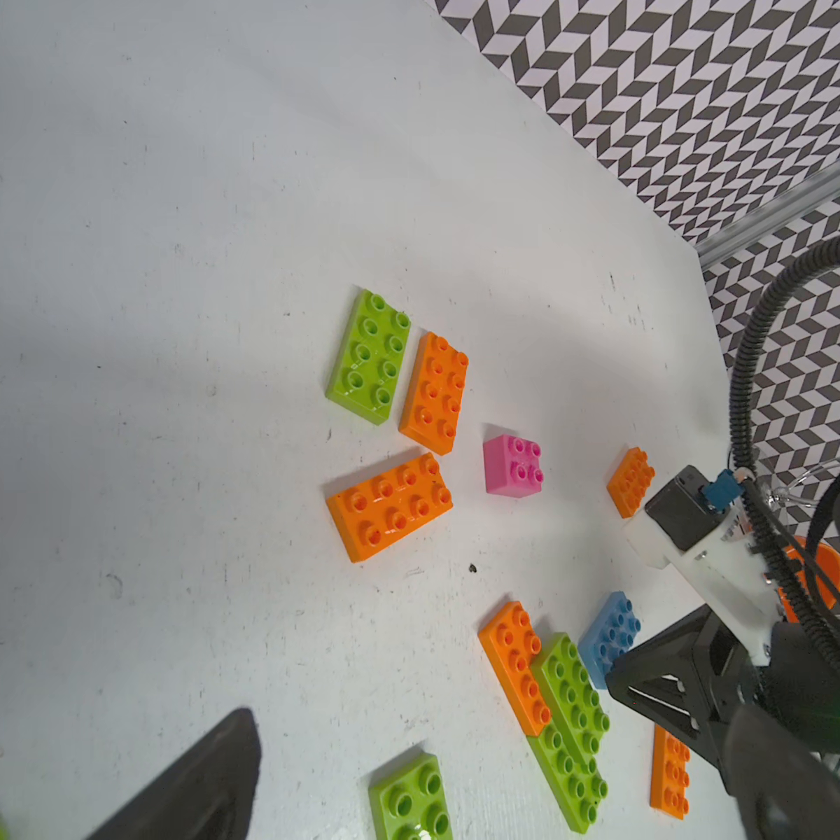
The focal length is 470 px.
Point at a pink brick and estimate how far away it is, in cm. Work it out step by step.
Position in the image: (511, 453)
Opposite edges: (511, 435), (515, 497)
Size in pixels = √((515 − 511)² + (497 − 435)²) = 62 px
Physical size ≈ 3.7 cm
Depth = focal length × physical size / size in pixels = 470 × 3.7 / 62 = 28.0 cm
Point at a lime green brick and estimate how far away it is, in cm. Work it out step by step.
Position in the image: (362, 386)
Opposite edges: (342, 348), (401, 366)
Size in pixels = √((401 − 342)² + (366 − 348)²) = 62 px
Physical size ≈ 3.2 cm
Depth = focal length × physical size / size in pixels = 470 × 3.2 / 62 = 24.3 cm
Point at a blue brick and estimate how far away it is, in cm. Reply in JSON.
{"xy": [609, 637], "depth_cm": 33.2}
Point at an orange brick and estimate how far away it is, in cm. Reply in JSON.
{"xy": [404, 497], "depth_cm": 24.1}
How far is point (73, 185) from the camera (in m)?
0.182
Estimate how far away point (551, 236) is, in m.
0.435
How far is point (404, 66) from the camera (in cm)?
34.6
